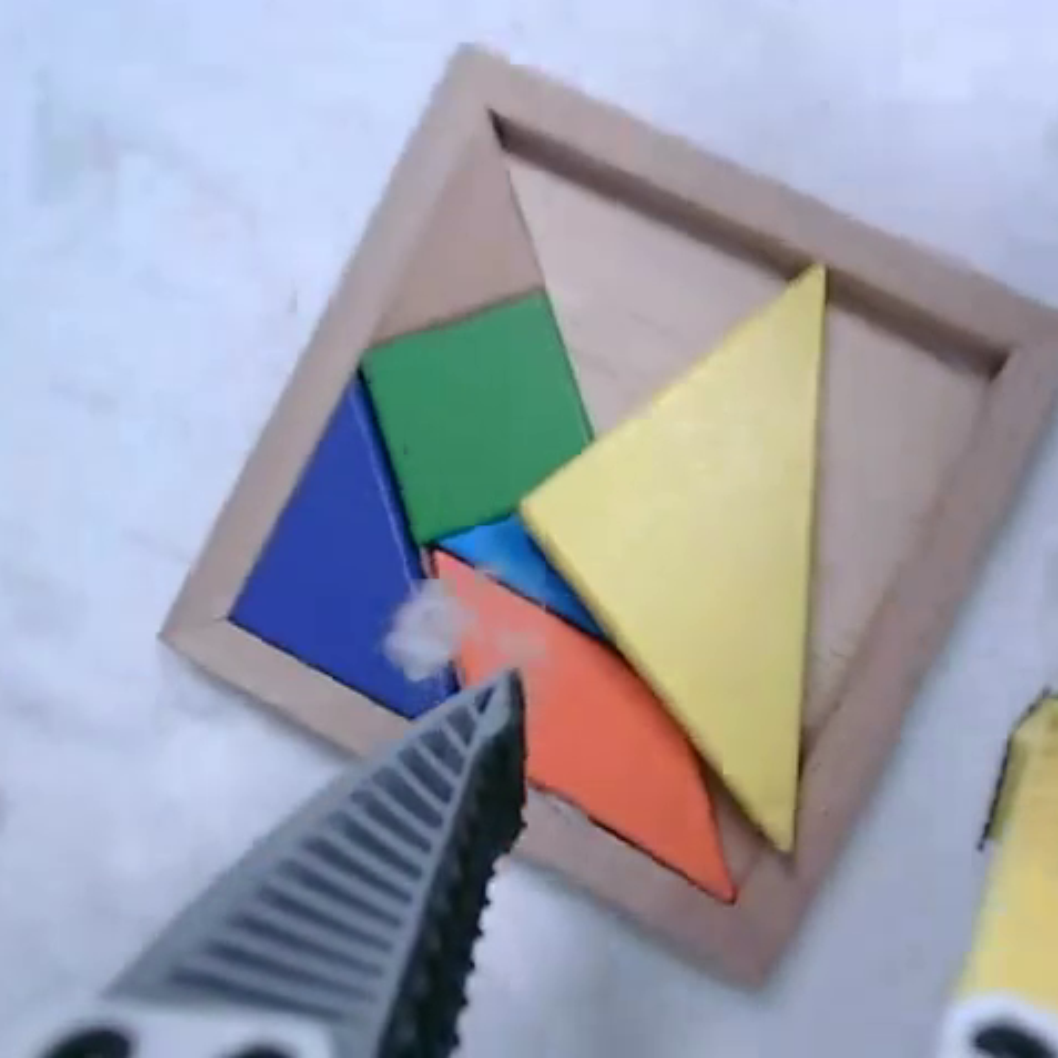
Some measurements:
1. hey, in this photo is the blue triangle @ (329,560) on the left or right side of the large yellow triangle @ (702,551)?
left
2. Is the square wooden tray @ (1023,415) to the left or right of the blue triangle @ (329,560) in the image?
right
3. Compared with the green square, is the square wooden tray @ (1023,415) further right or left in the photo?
right
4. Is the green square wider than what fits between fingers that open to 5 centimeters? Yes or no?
No
